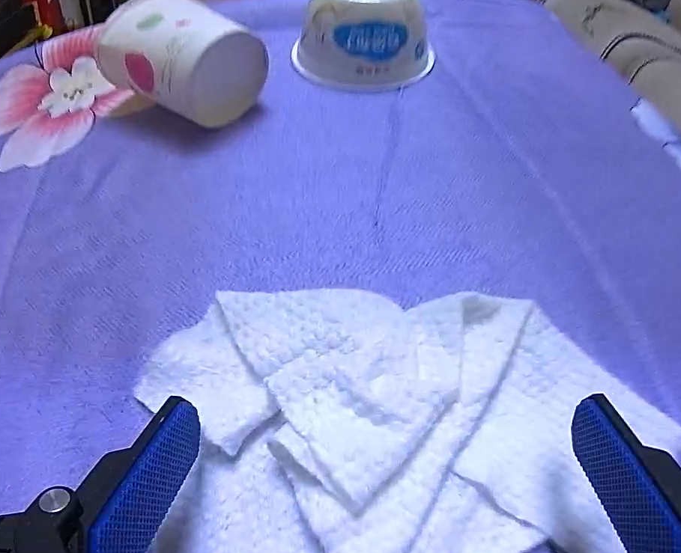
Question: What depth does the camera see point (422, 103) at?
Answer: About 24 cm

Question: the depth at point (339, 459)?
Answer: About 10 cm

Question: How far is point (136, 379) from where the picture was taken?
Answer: About 13 cm

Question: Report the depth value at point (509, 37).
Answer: About 29 cm

